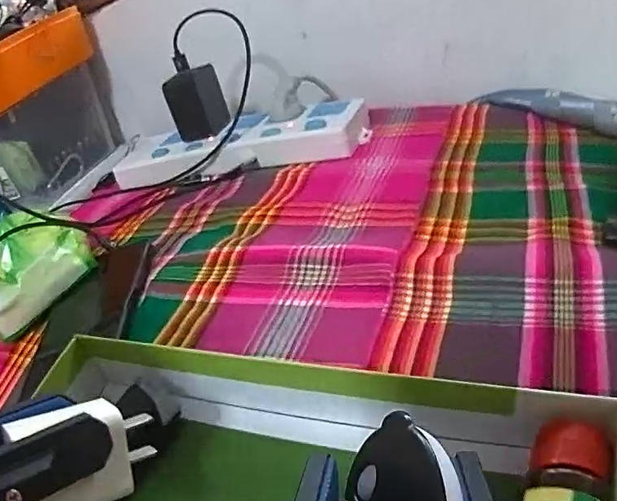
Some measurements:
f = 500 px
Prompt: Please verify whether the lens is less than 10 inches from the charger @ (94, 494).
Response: Yes.

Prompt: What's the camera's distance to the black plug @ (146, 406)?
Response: 7.9 inches.

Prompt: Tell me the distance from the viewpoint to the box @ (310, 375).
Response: 7.0 inches.

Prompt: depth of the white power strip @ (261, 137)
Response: 16.9 inches.

